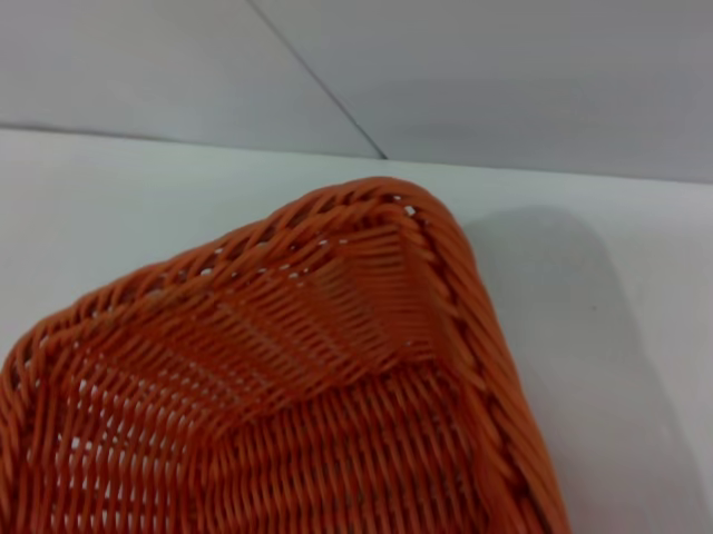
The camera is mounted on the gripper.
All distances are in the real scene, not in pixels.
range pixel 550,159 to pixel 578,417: 4.3 in
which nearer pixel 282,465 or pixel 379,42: Pixel 379,42
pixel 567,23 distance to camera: 8.2 in
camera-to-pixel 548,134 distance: 10.7 in
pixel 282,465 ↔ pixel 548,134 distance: 7.3 in
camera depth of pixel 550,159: 11.5 in
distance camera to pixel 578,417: 10.2 in
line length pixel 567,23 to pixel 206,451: 9.6 in
